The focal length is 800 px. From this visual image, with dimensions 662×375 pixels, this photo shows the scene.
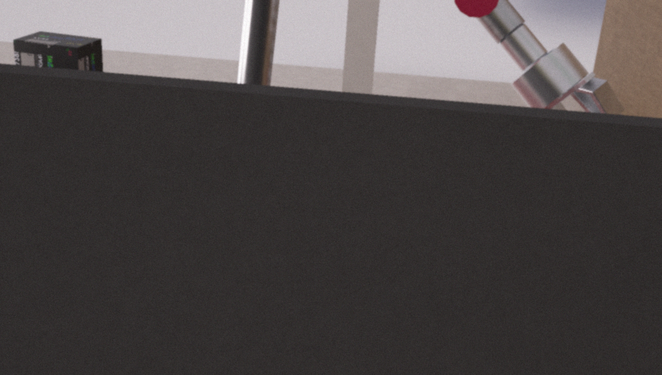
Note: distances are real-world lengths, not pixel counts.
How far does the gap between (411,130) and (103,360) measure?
10.60 inches

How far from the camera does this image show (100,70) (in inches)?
45.60

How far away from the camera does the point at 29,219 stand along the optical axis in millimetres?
521

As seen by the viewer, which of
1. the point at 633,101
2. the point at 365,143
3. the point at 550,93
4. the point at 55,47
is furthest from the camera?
the point at 633,101

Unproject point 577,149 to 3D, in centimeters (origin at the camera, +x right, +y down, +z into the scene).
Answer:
(14.5, -2.2, 47.4)

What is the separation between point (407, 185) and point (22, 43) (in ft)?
2.625

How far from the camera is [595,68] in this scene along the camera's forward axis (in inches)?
216.84

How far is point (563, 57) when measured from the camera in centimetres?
99.6

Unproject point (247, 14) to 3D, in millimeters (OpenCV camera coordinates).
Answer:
(-107, -220, 1021)

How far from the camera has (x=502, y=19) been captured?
3.337 feet

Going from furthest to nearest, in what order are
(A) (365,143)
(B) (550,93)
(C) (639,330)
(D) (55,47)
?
1. (D) (55,47)
2. (B) (550,93)
3. (C) (639,330)
4. (A) (365,143)

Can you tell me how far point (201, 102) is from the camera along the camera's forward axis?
482mm

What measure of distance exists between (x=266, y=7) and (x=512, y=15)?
1.021 ft

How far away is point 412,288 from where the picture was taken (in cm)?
51.8

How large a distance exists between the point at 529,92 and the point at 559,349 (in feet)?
1.786

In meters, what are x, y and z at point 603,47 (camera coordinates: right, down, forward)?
(1.817, -0.933, 5.354)

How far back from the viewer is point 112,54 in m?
5.574

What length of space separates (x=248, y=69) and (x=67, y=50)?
25.9cm

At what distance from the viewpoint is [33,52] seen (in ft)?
3.634

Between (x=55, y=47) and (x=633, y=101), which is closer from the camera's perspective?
(x=55, y=47)

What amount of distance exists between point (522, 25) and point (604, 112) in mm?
155

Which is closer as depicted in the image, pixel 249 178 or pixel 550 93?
pixel 249 178
